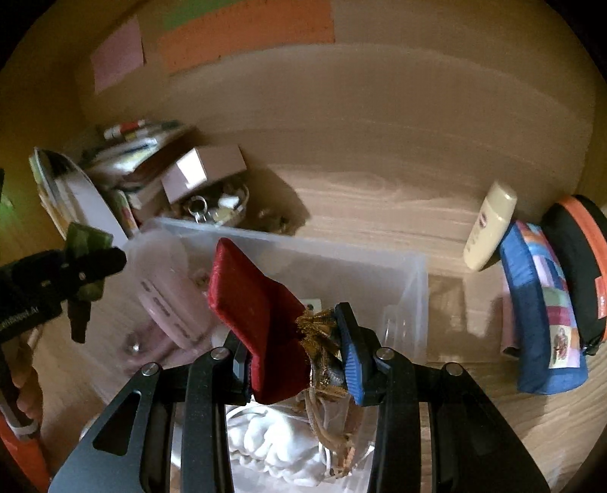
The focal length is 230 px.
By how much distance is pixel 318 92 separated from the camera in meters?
0.183

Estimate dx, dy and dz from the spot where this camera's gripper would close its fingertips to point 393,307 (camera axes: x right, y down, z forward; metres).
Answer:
(0.074, 0.007, 0.044)

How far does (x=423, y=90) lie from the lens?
150 millimetres

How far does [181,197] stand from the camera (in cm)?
22.6

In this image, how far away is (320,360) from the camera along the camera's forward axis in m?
0.093

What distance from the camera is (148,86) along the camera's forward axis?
0.202 m

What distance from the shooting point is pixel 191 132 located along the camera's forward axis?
24.3 cm

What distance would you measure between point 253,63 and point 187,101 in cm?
10.0

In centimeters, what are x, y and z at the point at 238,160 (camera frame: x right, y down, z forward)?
(-6.9, -10.6, 24.8)

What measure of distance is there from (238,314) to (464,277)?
0.799 ft

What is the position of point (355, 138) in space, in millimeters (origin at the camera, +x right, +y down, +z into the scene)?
(55, -112, 207)

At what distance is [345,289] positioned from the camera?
0.184 metres

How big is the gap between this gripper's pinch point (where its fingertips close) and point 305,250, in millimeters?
52

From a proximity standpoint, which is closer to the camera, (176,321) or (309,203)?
(176,321)

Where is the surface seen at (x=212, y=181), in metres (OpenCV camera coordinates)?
(-0.090, -0.074, 0.222)

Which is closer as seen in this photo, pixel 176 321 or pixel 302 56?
pixel 176 321

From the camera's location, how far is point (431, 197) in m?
0.221

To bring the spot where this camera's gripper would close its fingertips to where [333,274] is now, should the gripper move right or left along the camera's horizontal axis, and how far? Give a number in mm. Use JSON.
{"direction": "right", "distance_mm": 24}

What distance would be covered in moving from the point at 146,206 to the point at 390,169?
26.7cm

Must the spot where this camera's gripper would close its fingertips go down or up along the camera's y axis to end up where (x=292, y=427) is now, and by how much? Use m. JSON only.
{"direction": "down", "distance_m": 0.049}

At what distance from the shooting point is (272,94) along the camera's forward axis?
0.195 meters

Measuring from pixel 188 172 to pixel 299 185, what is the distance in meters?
0.124

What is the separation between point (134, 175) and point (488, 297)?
1.278 feet

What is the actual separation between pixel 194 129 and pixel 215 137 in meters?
0.032

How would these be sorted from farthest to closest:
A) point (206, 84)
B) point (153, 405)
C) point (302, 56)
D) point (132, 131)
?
point (132, 131), point (206, 84), point (302, 56), point (153, 405)

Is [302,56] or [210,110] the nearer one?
[302,56]

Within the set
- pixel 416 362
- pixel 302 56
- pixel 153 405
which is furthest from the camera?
pixel 302 56
